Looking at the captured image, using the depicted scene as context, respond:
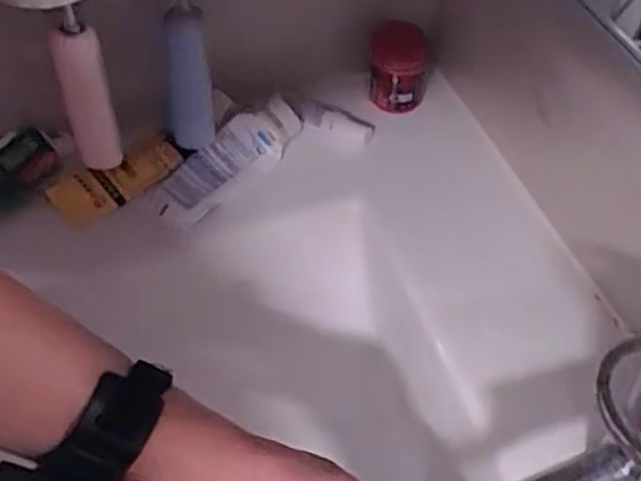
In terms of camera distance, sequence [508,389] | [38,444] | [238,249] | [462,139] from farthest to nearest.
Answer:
[462,139] > [238,249] > [508,389] > [38,444]

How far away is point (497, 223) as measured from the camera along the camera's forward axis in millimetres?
585

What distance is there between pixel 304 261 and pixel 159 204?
0.124 m

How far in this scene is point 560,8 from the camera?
59.0 cm

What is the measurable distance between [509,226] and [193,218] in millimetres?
250

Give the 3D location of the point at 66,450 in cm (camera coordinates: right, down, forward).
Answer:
(-12.8, 10.5, 37.8)

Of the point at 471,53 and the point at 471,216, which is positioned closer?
the point at 471,216

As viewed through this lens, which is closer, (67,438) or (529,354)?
(67,438)

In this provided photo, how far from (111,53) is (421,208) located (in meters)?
0.267

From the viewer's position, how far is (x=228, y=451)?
0.400 meters

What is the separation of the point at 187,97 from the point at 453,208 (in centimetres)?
22.9

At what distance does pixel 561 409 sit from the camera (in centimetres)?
49.5

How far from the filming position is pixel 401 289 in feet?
1.837

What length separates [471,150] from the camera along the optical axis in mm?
625

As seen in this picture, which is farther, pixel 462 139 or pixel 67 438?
pixel 462 139

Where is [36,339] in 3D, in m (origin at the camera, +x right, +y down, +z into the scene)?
(-0.144, 0.050, 0.378)

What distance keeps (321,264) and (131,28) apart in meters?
0.225

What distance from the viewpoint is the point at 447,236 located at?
1.909 ft

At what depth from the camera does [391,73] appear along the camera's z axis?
64.0 centimetres

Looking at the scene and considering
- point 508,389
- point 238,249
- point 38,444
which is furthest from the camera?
point 238,249

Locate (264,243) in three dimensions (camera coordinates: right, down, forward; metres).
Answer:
(-0.043, 0.002, 0.576)

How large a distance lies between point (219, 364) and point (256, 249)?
3.98 inches

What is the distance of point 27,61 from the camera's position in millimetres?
572
